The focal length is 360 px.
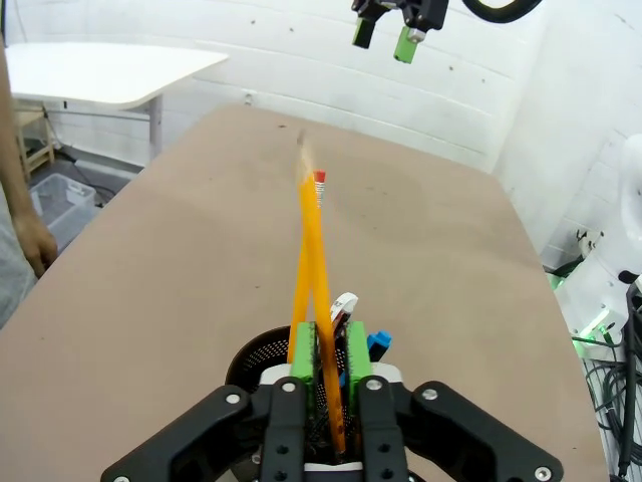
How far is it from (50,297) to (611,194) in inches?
89.80

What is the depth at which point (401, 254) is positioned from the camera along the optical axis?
420 mm

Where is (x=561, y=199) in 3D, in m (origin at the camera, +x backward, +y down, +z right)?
(-1.609, -0.247, 1.263)

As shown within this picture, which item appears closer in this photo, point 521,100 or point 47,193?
point 521,100

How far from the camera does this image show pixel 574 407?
288 mm

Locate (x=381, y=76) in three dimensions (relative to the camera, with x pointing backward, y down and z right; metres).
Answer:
(-1.425, -0.723, 0.261)

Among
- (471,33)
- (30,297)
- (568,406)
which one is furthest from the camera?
(471,33)

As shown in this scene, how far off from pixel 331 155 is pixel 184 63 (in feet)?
1.985

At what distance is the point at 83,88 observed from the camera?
2.069 ft

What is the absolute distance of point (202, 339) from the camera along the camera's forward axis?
278 millimetres

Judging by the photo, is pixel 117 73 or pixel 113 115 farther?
pixel 113 115

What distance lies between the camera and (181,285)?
31.6 centimetres

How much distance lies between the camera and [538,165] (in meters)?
1.532

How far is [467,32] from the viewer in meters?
1.247

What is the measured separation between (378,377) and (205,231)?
1.020 feet

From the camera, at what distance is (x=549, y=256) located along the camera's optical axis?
6.059ft

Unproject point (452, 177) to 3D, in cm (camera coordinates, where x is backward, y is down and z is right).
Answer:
(-63.3, -12.7, 24.4)

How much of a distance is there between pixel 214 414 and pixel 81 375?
21.0 cm

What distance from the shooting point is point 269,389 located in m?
0.105

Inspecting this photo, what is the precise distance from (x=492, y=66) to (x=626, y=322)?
1187 mm

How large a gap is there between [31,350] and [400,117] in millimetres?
1575

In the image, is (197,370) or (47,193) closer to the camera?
(197,370)

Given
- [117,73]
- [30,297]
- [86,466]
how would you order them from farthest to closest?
[117,73] > [30,297] > [86,466]
